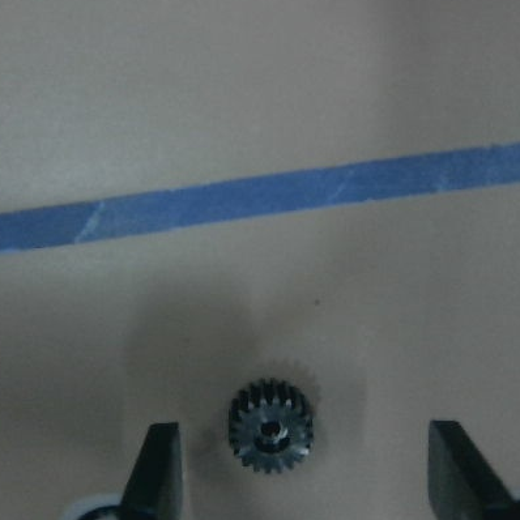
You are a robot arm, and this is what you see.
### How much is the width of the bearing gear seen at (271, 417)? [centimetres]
around 2.1 centimetres

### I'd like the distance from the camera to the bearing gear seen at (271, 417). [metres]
around 0.156 metres

